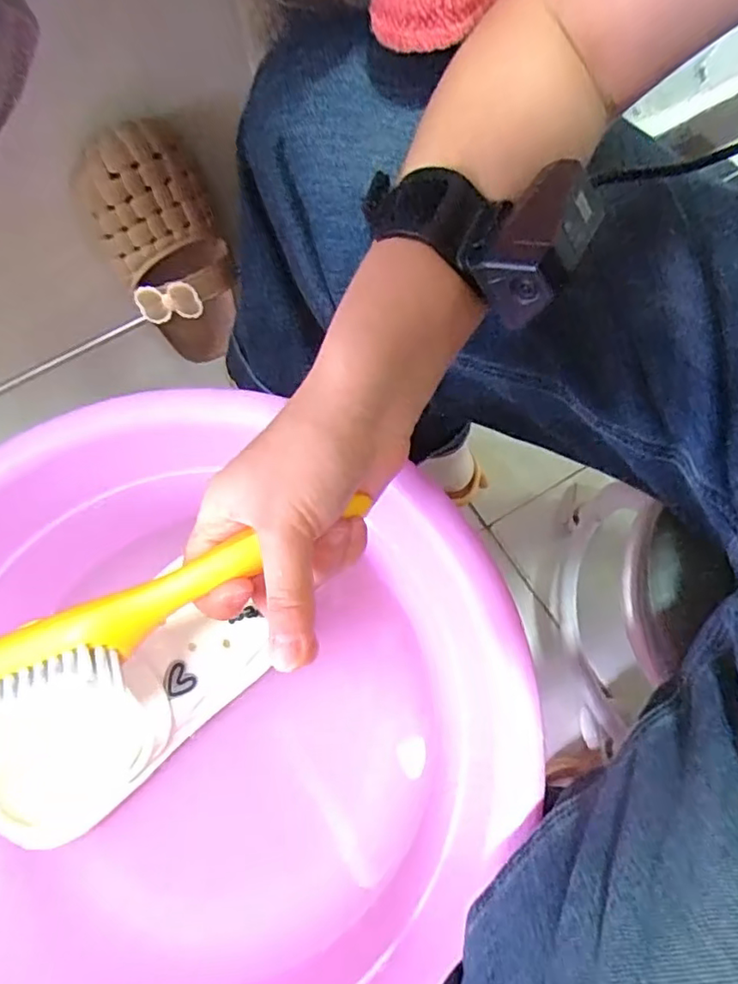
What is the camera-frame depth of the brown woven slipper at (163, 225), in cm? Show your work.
Edges: (112, 126), (218, 359)
Real size across the view ≈ 20.3 cm
Apparent size = sqrt((218 - 112)^2 + (359 - 126)^2) = 256 px
Focal length ≈ 600 px
Depth = focal length * real size / apparent size = 600 * 20.3 / 256 = 47.6 cm
